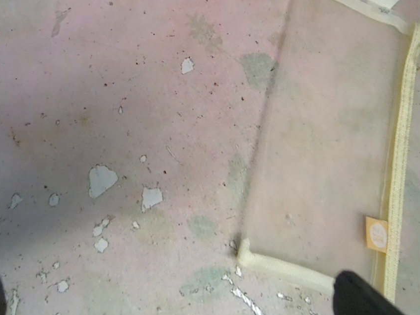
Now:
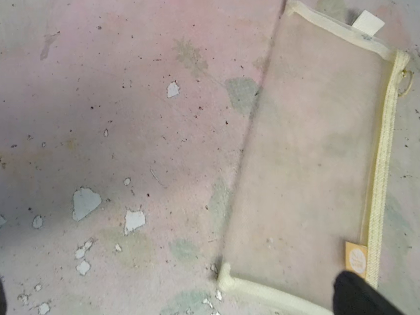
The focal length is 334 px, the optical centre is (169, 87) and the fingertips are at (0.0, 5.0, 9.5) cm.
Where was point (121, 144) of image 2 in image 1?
[136, 121]
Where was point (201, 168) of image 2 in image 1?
[217, 144]
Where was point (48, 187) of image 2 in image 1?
[63, 164]
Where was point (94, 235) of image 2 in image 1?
[111, 213]
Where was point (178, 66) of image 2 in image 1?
[192, 42]
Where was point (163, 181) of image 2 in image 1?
[179, 158]
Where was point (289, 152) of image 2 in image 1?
[307, 128]
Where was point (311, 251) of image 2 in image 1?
[331, 227]
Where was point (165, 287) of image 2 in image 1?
[184, 264]
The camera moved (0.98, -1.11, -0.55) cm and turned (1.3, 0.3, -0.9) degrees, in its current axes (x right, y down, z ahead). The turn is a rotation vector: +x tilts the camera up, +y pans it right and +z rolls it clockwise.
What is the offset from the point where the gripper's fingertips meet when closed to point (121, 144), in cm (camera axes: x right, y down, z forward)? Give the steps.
In image 1: (136, 121)
Lens distortion: small, but non-square pixels can throw off triangulation
Estimated depth ~ 24.3 cm
Right of the camera ~ -3.5 cm
Down from the camera ~ 3.8 cm
From the fingertips = (right, down, depth) - fingertips = (-3.5, 3.8, 24.3) - (0.0, 5.0, 9.5) = (-3.5, -1.2, 14.8) cm
Would closing now pinch that exact spot? no
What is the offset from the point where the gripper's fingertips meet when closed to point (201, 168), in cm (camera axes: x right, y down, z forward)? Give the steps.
In image 1: (217, 144)
Lens distortion: small, but non-square pixels can throw off triangulation
Estimated depth ~ 24.9 cm
Right of the camera ~ 2.4 cm
Down from the camera ~ 5.6 cm
From the fingertips = (right, down, depth) - fingertips = (2.4, 5.6, 24.9) - (0.0, 5.0, 9.5) = (2.4, 0.6, 15.4) cm
Would closing now pinch that exact spot? no
